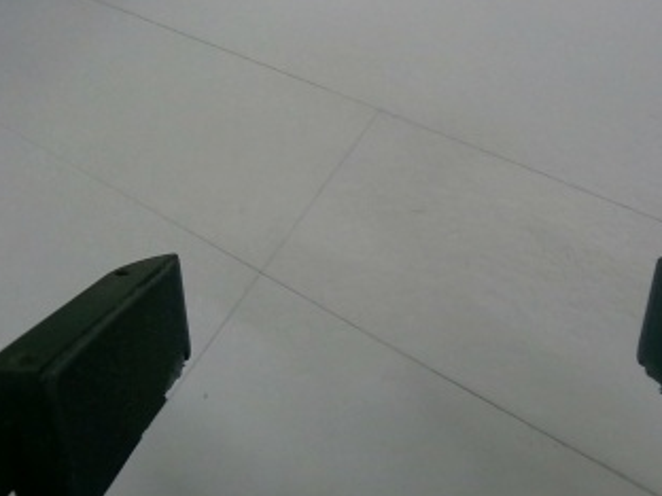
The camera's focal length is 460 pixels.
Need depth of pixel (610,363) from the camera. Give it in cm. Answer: 15.1 centimeters.
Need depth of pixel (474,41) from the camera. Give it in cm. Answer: 22.3 centimeters.
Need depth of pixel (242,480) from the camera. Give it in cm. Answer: 15.6 centimeters.
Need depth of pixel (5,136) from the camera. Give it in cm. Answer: 24.2 centimeters.
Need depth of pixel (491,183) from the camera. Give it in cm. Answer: 18.7 centimeters.
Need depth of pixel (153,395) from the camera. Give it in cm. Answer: 8.2 centimeters.
